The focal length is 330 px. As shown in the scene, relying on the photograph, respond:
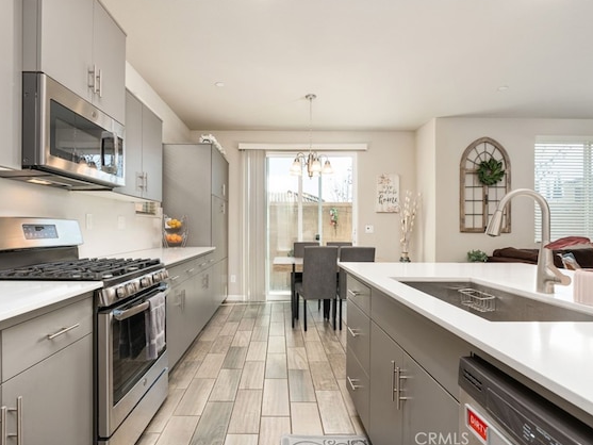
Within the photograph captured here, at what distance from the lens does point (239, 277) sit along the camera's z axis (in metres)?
5.15

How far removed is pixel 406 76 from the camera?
3392mm

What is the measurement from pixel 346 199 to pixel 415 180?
44.6 inches

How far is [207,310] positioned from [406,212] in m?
3.35

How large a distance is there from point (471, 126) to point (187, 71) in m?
3.88

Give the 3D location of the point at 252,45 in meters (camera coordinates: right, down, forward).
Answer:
(-0.37, -1.48, 2.73)

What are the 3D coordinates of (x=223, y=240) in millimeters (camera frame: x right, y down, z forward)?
(-1065, 252, 4684)

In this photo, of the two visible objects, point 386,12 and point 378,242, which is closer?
point 386,12

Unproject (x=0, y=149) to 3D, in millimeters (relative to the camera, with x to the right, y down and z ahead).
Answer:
(-1184, -292, 1249)

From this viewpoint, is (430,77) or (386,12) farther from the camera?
(430,77)

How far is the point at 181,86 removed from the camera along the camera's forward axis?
350 centimetres

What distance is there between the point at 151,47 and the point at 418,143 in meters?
4.06

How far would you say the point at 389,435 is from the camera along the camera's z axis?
1.39 metres

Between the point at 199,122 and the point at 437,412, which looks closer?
the point at 437,412

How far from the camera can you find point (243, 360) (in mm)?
2848

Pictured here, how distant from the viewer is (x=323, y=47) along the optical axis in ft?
9.14

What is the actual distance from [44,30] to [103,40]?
55 centimetres

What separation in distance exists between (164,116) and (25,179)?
2544mm

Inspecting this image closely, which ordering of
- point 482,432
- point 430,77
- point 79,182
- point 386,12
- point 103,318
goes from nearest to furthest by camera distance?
point 482,432, point 103,318, point 79,182, point 386,12, point 430,77

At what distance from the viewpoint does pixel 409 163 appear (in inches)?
212

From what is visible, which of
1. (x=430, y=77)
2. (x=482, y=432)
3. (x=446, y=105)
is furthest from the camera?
(x=446, y=105)

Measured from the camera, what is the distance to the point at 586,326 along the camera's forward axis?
86 cm

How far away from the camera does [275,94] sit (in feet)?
12.2
